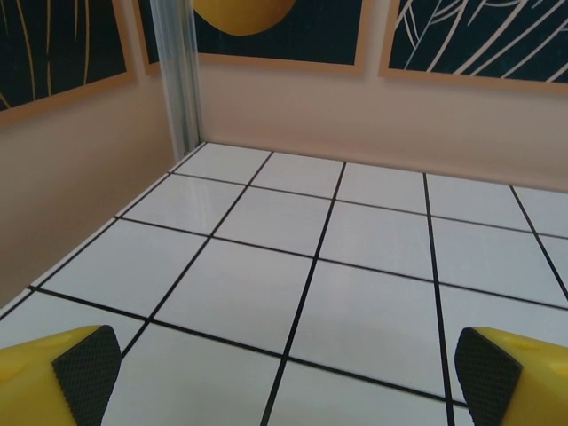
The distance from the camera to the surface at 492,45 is 15.2 inches.
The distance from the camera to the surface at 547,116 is 16.0 inches.
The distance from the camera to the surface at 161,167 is 19.1 inches.
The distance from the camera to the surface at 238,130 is 20.7 inches.
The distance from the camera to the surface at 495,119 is 16.7 inches.
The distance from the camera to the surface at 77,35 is 13.1 inches.
